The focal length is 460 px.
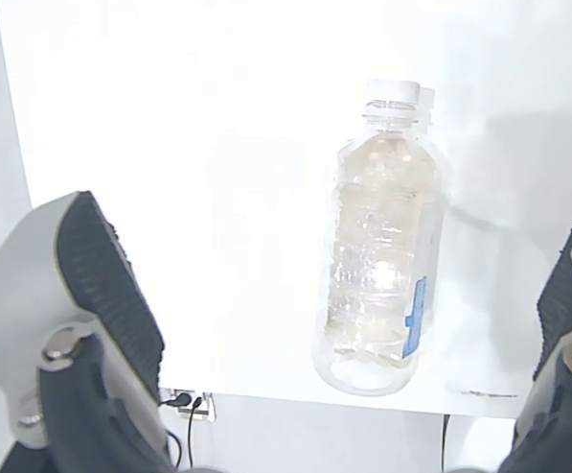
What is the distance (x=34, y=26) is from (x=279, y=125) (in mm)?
214

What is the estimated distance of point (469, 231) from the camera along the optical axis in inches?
11.16

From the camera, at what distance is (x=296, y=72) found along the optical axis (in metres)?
0.30

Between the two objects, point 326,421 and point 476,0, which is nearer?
point 476,0

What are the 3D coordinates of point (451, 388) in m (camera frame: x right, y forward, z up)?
(0.116, 0.315, -0.106)

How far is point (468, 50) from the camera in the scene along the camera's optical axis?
10.09 inches

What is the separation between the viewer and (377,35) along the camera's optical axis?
0.894ft

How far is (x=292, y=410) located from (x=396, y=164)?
0.97 m

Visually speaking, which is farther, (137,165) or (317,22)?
(137,165)

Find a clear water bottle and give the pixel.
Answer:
(378, 255)

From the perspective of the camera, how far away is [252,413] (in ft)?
3.80

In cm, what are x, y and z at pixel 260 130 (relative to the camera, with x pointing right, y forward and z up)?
(-1.8, 31.6, 7.3)

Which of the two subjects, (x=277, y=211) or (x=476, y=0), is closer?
(x=476, y=0)

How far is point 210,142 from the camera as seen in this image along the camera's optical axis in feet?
1.08

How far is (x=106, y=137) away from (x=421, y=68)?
9.39 inches

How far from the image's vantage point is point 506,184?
0.878 ft

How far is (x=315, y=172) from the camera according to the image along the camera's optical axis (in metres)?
0.31

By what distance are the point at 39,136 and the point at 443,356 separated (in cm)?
35.3
